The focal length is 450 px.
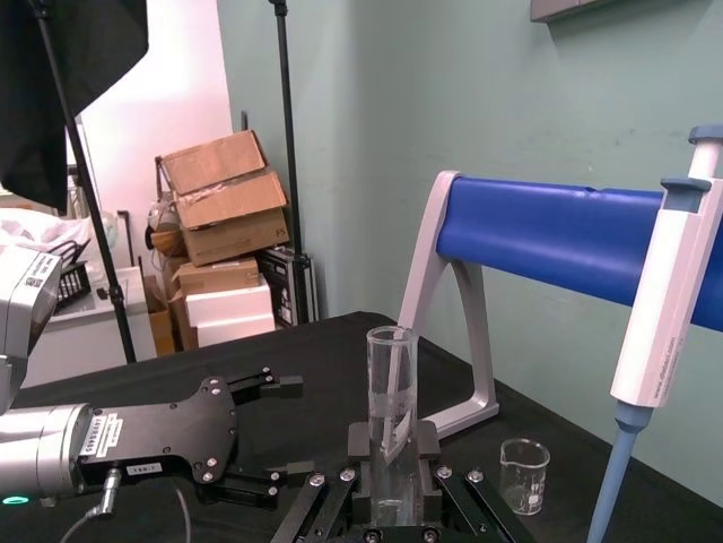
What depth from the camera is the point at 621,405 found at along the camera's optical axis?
0.24 meters

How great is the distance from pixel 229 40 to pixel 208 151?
0.92m

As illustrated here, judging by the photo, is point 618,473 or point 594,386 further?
point 594,386

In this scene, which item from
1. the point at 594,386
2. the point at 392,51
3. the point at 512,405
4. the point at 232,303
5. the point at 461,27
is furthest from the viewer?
the point at 232,303

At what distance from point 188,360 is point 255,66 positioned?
1728 millimetres

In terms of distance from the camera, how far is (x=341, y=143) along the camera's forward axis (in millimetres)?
1410

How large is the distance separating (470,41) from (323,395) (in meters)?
0.74

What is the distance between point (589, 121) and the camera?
0.70m

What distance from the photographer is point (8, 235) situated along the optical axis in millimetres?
1184

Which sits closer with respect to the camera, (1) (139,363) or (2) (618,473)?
(2) (618,473)

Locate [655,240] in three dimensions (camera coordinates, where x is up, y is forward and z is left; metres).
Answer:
(0.019, 0.224, -0.147)

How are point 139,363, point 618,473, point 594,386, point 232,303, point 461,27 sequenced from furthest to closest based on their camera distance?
point 232,303
point 461,27
point 594,386
point 139,363
point 618,473

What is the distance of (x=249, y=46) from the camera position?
2.02 m

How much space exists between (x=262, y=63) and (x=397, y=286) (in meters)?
1.25

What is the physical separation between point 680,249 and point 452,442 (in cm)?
31.8

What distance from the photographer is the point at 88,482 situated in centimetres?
28.9

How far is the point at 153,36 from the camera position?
7.247ft

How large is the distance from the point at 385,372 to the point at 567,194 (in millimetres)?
219

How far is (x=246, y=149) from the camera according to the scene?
1.73 metres

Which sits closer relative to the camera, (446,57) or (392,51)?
(446,57)

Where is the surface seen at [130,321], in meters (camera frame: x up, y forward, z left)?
(-0.110, 1.127, 0.600)

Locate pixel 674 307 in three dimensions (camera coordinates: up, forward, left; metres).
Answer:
(-0.014, 0.221, -0.155)

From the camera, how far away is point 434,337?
3.818ft
